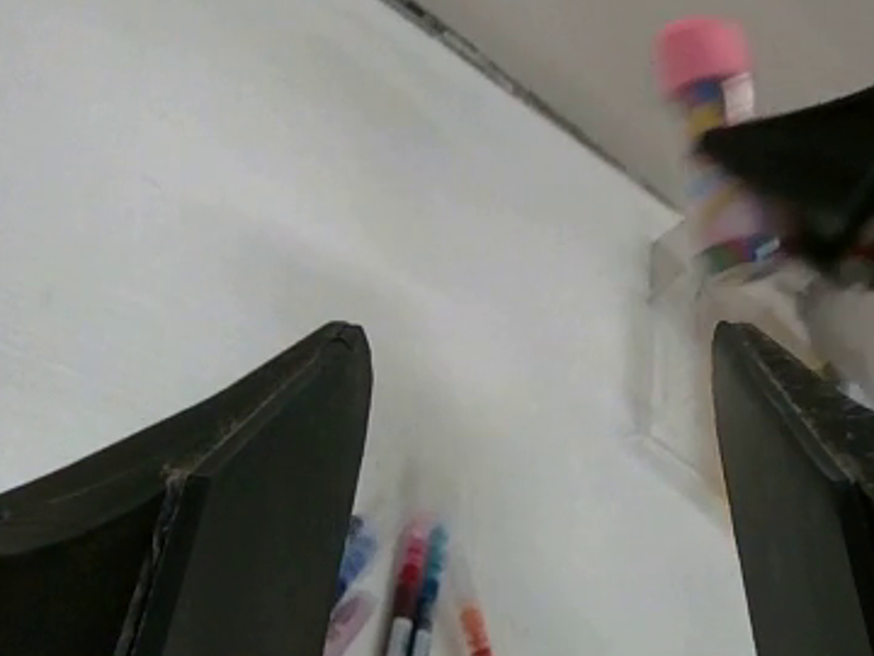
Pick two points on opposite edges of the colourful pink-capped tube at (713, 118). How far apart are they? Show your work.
True span ~ 12.2 cm
Endpoints: (694, 17), (741, 265)
Span in the image = sqrt((741 - 694)**2 + (265 - 17)**2) = 252 px
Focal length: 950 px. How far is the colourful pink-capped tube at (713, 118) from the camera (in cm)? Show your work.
Distance from the camera = focal length * true span / span in the image = 950 * 12.2 / 252 = 46.0 cm
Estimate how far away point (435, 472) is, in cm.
47.8
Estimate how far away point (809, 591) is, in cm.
8.8
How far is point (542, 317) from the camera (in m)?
0.636
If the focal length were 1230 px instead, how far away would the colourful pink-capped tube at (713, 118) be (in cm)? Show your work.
Distance from the camera = focal length * true span / span in the image = 1230 * 12.2 / 252 = 59.5 cm
